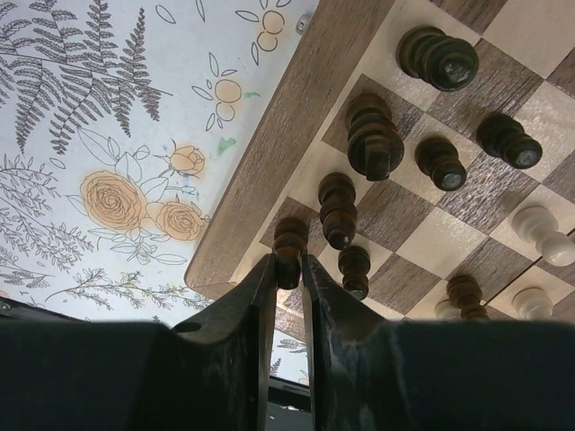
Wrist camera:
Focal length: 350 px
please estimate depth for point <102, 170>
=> 19.6 centimetres
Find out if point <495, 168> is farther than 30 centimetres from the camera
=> No
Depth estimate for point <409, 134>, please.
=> 14.3 centimetres
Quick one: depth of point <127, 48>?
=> 16.2 centimetres
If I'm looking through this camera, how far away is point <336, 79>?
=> 13.7 centimetres
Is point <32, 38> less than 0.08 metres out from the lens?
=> No
